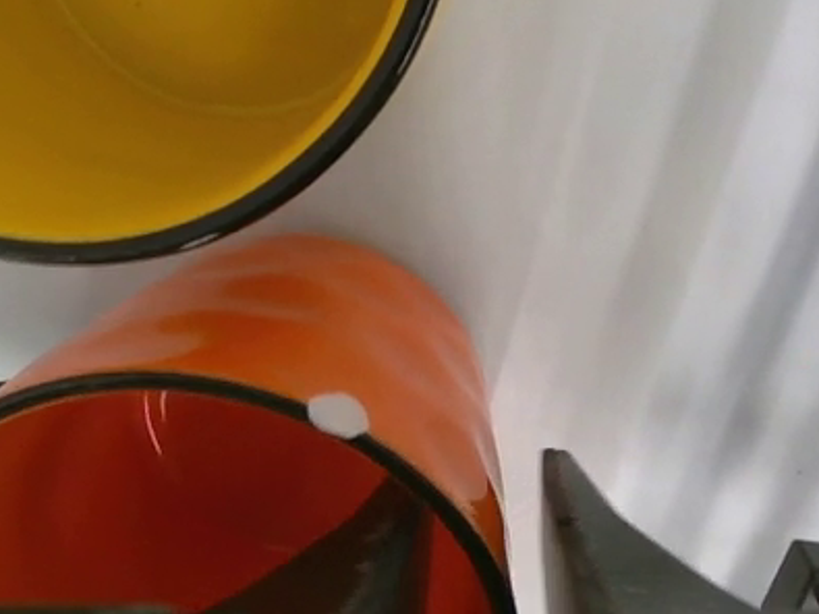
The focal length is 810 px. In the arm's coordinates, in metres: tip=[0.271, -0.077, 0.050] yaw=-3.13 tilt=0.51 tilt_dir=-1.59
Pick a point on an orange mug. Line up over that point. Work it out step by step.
Orange mug: at (185, 447)
Where the gripper would land: (484, 467)
Gap right in the image ≈ -0.069 m
Gap up in the image ≈ -0.011 m (measured in the arm's xy plane; from this camera angle, the point appears above the landing spot)
Image right, in the arm's axes = (cos(yaw), sin(yaw)) = (cos(-3.13), sin(-3.13)) = (-1.000, -0.012)
Image up, in the arm's axes = (-sin(yaw), cos(yaw)) = (0.012, -1.000)
Move = gap right × image right + gap up × image up = -0.069 × (-1.000, -0.012) + (-0.011) × (0.012, -1.000) = (0.069, 0.012) m
Goal = tip + move = (0.271, -0.077) + (0.069, 0.012) = (0.340, -0.065) m
Length of the move = √(0.069² + 0.012²) = 0.070 m
Lined up to begin with (within 0.02 m)? 0.070 ≥ 0.02, so no
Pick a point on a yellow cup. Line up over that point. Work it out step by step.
Yellow cup: at (88, 63)
Where the gripper would land: (484, 467)
Gap right in the image ≈ -0.070 m
Gap up in the image ≈ 0.071 m
Image right, in the arm's axes = (cos(yaw), sin(yaw)) = (cos(-3.13), sin(-3.13)) = (-1.000, -0.012)
Image up, in the arm's axes = (-sin(yaw), cos(yaw)) = (0.012, -1.000)
Move = gap right × image right + gap up × image up = -0.070 × (-1.000, -0.012) + 0.071 × (0.012, -1.000) = (0.071, -0.070) m
Goal = tip + move = (0.271, -0.077) + (0.071, -0.070) = (0.342, -0.147) m
Length of the move = √(0.071² + (-0.070)²) = 0.100 m
Lined up to begin with (within 0.02 m)? 0.100 ≥ 0.02, so no
